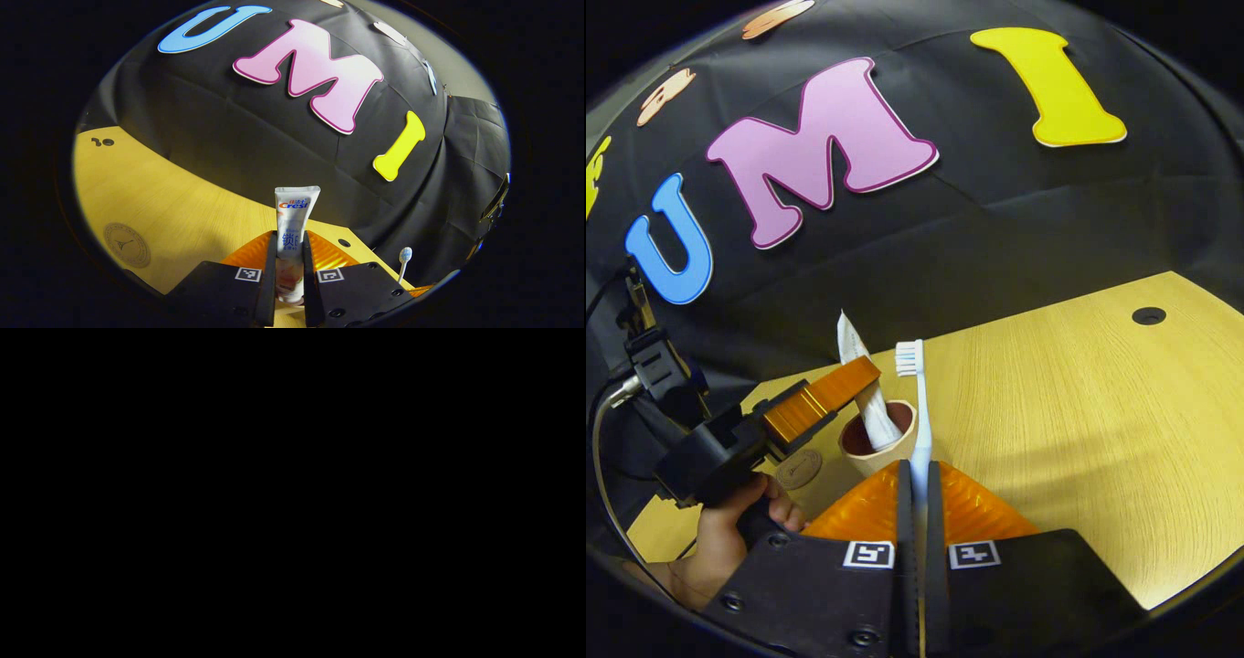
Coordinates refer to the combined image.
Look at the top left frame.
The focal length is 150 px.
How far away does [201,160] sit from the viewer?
0.34 m

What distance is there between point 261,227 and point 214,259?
0.17 m

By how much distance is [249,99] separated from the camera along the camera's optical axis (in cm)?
29.0

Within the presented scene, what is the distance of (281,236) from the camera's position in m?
0.12

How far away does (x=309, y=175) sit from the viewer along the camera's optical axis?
0.40 metres

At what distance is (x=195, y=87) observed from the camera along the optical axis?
0.24 m

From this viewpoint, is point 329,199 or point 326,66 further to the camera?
point 329,199

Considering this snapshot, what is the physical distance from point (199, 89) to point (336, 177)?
18.31 inches

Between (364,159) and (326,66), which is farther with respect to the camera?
(364,159)

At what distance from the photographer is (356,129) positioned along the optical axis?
364 mm

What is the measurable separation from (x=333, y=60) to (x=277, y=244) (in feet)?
1.47

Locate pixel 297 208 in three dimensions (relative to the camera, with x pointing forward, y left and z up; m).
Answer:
(0.121, -0.005, -0.039)

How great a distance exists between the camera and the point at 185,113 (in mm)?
268

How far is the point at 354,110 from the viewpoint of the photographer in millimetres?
342

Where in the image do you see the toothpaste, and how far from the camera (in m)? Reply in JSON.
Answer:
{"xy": [292, 228], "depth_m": 0.119}

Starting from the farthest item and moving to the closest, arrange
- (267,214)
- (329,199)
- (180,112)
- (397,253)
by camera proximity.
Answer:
(397,253) → (329,199) → (267,214) → (180,112)

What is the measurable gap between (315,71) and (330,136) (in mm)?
201

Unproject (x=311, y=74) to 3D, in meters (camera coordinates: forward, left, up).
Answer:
(0.285, -0.046, 0.256)
